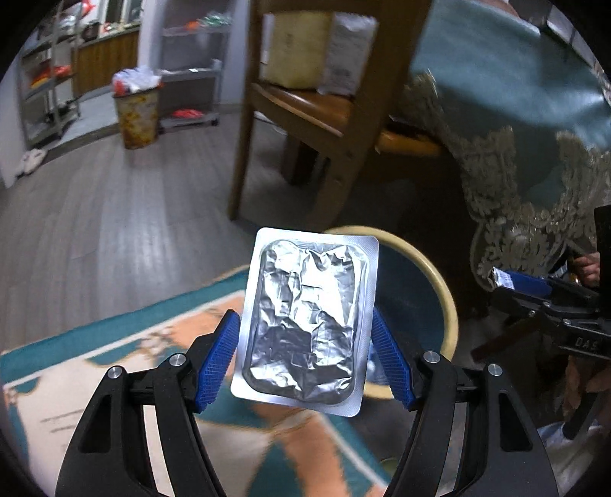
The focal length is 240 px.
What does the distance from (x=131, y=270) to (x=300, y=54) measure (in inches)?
23.88

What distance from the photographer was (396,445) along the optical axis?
0.366m

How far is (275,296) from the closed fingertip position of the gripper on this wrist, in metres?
0.025

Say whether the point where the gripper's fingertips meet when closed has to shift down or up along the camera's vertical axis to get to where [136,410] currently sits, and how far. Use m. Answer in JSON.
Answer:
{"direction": "down", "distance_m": 0.023}

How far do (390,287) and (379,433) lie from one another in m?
0.333

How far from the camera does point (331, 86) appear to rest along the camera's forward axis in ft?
1.155

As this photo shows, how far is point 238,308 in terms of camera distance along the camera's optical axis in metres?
0.265

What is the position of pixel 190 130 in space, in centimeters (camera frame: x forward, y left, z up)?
(99.7, 59.5, 62.3)

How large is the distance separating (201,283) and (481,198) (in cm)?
61.7

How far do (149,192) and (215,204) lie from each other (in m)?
0.261

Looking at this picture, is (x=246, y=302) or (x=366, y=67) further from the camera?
(x=366, y=67)

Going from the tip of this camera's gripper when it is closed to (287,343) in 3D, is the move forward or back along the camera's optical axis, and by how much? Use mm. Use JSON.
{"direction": "back", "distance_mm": 24}

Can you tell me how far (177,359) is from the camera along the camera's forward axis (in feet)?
0.231

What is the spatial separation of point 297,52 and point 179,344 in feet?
1.445

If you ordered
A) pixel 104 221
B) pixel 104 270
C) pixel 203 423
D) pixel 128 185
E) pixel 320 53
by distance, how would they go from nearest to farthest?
pixel 203 423
pixel 320 53
pixel 104 270
pixel 104 221
pixel 128 185

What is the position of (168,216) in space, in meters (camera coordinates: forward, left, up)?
(0.626, 0.417, 0.107)

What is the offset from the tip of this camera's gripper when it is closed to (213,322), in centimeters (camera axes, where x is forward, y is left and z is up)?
(11.7, 10.6, -4.7)

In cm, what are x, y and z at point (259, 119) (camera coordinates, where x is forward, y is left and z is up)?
(121.2, 27.0, 77.5)

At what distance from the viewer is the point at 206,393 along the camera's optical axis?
0.067 meters

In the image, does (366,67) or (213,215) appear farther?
(213,215)

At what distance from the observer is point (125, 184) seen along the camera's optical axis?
2.194 ft

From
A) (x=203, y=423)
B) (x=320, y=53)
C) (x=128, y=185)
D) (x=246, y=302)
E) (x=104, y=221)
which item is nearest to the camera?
(x=246, y=302)

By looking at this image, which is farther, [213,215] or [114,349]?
[213,215]

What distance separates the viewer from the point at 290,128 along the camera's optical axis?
331 millimetres

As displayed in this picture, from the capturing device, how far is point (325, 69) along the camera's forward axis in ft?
1.035

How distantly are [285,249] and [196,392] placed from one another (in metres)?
0.083

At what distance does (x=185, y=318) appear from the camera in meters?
0.241
